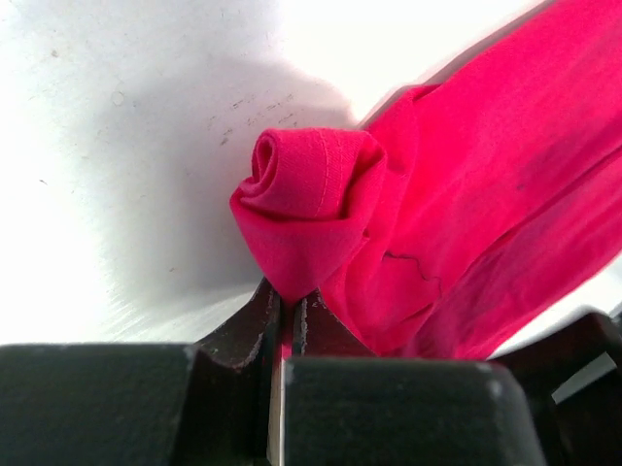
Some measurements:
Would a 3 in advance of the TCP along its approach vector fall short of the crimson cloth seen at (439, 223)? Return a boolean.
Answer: False
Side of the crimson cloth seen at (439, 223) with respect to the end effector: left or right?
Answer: right
